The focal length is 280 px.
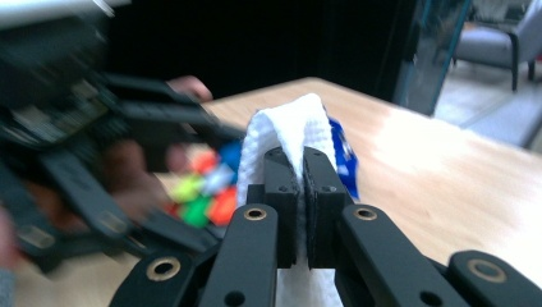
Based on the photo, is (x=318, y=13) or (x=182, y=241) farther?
(x=318, y=13)

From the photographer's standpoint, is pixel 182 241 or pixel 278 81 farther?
pixel 278 81

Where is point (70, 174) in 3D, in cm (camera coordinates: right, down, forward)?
(-8.0, 0.9, 11.1)

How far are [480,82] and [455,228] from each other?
3.25 m

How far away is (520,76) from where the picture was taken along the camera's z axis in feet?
9.58

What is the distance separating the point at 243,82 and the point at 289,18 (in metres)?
0.37

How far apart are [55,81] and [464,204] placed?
1.232 ft

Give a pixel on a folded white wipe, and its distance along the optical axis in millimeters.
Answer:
[294, 137], 93 millimeters

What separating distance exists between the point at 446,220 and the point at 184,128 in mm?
281

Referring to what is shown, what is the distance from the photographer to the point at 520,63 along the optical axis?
8.426 ft

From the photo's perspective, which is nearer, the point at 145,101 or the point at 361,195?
the point at 145,101

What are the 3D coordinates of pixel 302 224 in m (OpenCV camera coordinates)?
(0.009, 0.021, 0.082)

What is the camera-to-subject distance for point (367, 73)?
1362 mm

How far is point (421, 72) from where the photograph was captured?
1663mm

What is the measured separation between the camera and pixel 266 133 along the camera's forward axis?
98mm

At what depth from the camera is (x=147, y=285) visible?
49 millimetres

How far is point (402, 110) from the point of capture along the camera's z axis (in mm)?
532

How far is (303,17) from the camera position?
1309 mm
